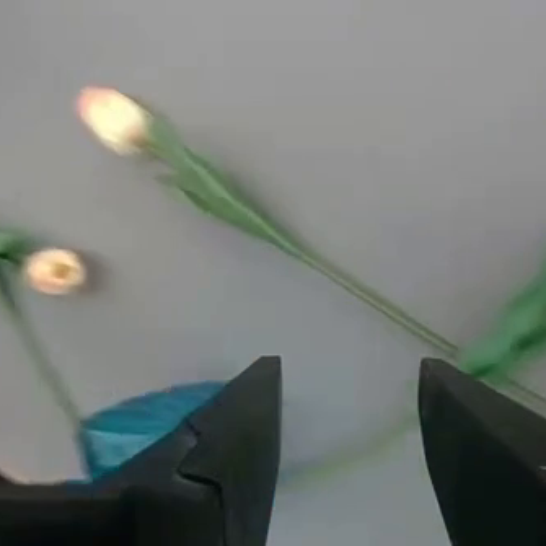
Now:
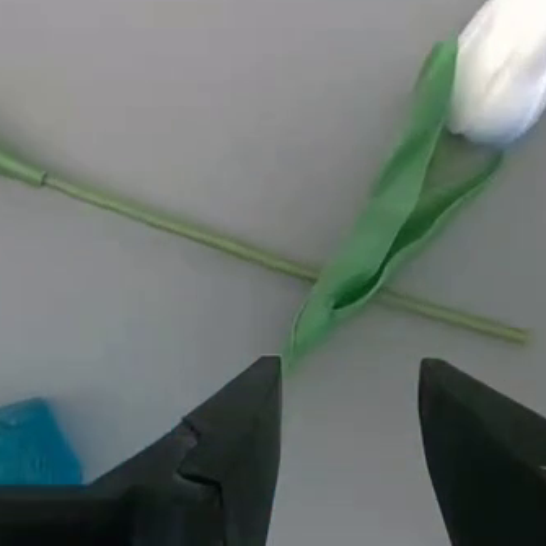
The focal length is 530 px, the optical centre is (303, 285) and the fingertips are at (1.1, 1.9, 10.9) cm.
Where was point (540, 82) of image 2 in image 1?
out of view
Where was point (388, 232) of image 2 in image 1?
[514, 339]
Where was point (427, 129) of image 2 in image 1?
out of view
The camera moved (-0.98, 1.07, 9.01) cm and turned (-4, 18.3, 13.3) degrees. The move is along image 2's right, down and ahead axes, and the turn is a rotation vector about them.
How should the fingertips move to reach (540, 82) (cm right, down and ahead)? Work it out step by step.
Same point in image 1: out of view, so can't triangulate
Depth by eye ≈ 13.7 cm
Right of the camera = (x - centre x) * depth / focal length = (540 - 303) * 13.7 / 530 = 6.1 cm
Down from the camera = (y - centre y) * depth / focal length = (82 - 285) * 13.7 / 530 = -5.2 cm
From the fingertips = (right, down, depth) - fingertips = (6.1, -5.2, 13.7) - (1.1, 1.9, 10.9) = (5.0, -7.1, 2.8) cm
Between the fingers? no
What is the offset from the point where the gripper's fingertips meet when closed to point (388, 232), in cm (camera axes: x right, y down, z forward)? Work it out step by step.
Same point in image 1: (514, 339)
Lens distortion: small
Without the rotation = (514, 339) rotated by (4, -18.3, -13.3) degrees = (338, 272)
Parallax in x = 338 - 388 = -50 px
Pixels from centre = 338 - 303 = 35 px
Depth = (focal length * move right - pixels from centre * move ahead) / parallax = (530 * (-0.98) - 35 * 9.01) / (-50) = (-519.4 - 315.35) / (-50) = -834.75 / (-50) = 16.7 cm
Right of the camera = (x - centre x) * depth / focal length = (388 - 303) * 16.7 / 530 = 2.7 cm
Down from the camera = (y - centre y) * depth / focal length = (232 - 285) * 16.7 / 530 = -1.7 cm
From the fingertips = (right, down, depth) - fingertips = (2.7, -1.7, 16.7) - (1.1, 1.9, 10.9) = (1.6, -3.6, 5.8) cm
Between the fingers? no
